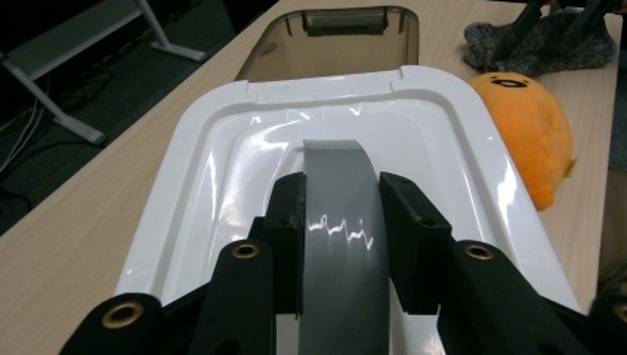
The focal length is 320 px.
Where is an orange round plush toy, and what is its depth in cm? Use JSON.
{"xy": [527, 122], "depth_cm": 25.6}
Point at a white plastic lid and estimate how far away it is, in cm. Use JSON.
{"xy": [224, 184], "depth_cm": 19.1}
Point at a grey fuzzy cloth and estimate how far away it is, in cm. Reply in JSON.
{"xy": [541, 45], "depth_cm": 41.6}
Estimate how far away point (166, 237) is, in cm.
16.2
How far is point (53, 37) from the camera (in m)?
1.78
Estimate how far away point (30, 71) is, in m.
1.63
